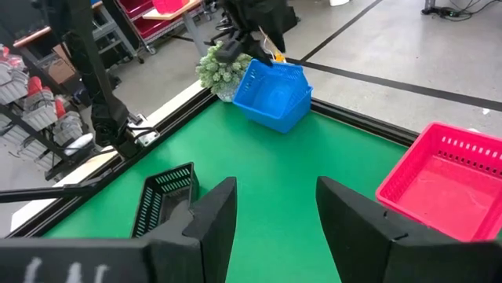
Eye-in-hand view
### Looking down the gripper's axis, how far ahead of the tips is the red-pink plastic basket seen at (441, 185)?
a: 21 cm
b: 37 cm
a: 21 cm

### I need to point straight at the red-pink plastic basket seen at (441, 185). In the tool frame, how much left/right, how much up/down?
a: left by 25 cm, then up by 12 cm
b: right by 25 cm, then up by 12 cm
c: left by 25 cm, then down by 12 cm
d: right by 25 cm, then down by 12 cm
d: right by 25 cm, then down by 12 cm

